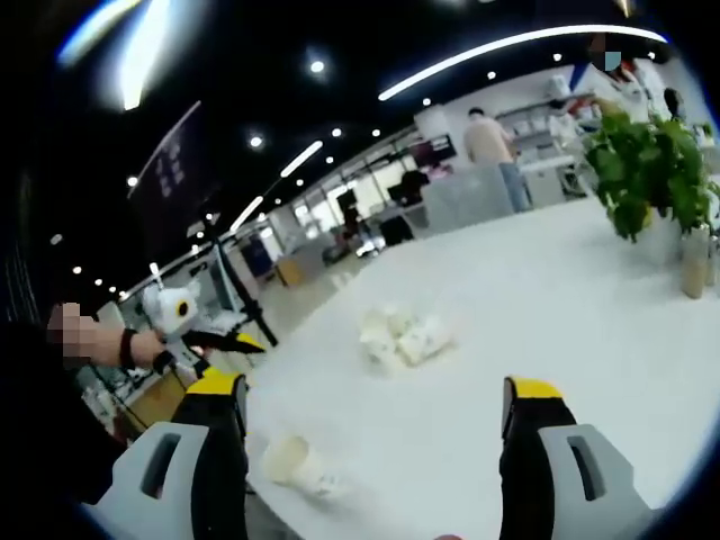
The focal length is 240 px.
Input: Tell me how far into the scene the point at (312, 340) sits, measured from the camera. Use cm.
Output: Roughly 68.0 centimetres
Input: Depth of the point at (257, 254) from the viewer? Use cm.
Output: Roughly 513.7 centimetres
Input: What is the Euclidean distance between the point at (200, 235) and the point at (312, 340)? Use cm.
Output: Roughly 587.5 centimetres
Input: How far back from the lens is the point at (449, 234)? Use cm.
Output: Roughly 108.9 centimetres
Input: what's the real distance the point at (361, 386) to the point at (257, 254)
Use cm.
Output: Roughly 547.5 centimetres
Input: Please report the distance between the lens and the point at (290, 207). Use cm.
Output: Roughly 522.4 centimetres
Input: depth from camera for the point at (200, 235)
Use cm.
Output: Roughly 476.2 centimetres
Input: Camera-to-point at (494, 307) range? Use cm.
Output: Roughly 43.9 centimetres
